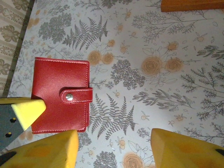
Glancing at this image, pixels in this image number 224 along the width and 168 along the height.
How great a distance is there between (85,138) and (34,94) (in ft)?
0.593

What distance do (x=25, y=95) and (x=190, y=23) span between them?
0.501m

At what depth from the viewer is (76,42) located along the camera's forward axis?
387 mm

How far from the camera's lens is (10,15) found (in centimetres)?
53.7

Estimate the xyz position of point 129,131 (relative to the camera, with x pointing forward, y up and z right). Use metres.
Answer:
(0.272, -0.096, 0.033)

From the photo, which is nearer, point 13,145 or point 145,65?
point 145,65

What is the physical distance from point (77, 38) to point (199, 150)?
0.388 metres

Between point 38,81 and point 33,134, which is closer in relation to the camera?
point 38,81

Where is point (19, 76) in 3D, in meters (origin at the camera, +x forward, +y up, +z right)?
(0.485, 0.027, -0.335)

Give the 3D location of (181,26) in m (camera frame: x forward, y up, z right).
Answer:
(0.264, 0.111, 0.134)

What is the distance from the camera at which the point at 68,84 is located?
7.54 inches

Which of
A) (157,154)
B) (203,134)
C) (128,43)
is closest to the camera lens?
(157,154)

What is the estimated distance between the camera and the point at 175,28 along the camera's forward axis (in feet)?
0.882

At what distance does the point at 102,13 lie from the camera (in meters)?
0.363

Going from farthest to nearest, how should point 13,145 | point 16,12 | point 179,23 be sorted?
point 16,12
point 13,145
point 179,23

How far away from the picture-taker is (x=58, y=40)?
1.391 ft

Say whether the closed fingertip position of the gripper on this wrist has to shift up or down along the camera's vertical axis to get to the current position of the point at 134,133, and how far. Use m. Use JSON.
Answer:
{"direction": "down", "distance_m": 0.061}

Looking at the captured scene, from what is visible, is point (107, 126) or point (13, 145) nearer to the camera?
point (107, 126)

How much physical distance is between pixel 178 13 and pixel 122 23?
123 millimetres

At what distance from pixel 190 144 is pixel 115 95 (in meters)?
0.234

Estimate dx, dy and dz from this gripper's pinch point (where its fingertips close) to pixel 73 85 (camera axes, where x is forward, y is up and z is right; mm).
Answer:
(101, 33, -56)

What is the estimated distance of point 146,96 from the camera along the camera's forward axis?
0.270 metres

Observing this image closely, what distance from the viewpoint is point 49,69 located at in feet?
0.596

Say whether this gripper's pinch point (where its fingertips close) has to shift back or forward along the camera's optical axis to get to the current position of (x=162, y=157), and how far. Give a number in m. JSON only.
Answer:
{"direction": "back", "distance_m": 0.018}

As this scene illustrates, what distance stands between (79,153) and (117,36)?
291 millimetres

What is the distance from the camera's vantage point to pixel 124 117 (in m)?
0.283

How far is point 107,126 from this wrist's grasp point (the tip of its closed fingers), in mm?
211
